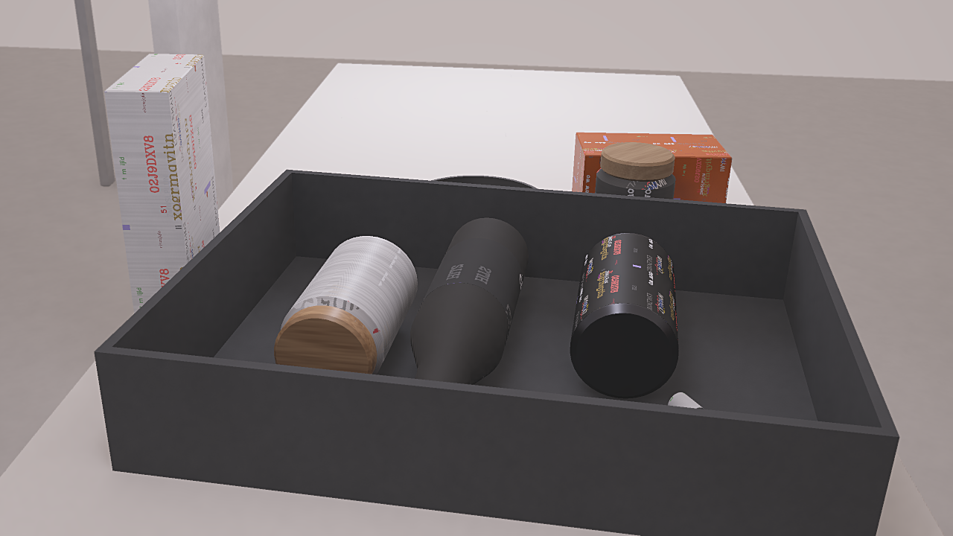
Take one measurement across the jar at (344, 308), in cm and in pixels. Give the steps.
Actual size ≈ 6.3 cm
Opposite edges: (305, 289), (396, 334)
Apparent size = √((396 - 305)² + (334 - 289)²) = 102 px
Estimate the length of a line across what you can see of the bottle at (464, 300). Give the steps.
Actual size ≈ 5.7 cm
Opposite edges: (428, 291), (513, 314)
Apparent size = √((513 - 428)² + (314 - 291)²) = 88 px
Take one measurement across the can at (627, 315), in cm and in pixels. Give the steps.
Actual size ≈ 6.2 cm
Opposite edges: (575, 315), (676, 315)
Apparent size = 676 - 575 = 101 px
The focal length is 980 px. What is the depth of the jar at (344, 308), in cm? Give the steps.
Depth = focal length · actual size / apparent size = 980 · 6.3 / 102 = 60.5 cm
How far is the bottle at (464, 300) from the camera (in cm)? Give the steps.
Depth = focal length · actual size / apparent size = 980 · 5.7 / 88 = 63.5 cm
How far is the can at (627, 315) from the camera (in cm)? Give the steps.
Depth = focal length · actual size / apparent size = 980 · 6.2 / 101 = 60.2 cm
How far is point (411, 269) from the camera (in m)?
0.672
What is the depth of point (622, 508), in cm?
49.6
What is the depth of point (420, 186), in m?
0.759
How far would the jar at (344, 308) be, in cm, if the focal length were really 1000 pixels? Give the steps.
Depth = focal length · actual size / apparent size = 1000 · 6.3 / 102 = 61.8 cm
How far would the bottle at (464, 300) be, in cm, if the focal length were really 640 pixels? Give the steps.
Depth = focal length · actual size / apparent size = 640 · 5.7 / 88 = 41.5 cm
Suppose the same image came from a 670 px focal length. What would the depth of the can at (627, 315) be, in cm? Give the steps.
Depth = focal length · actual size / apparent size = 670 · 6.2 / 101 = 41.1 cm
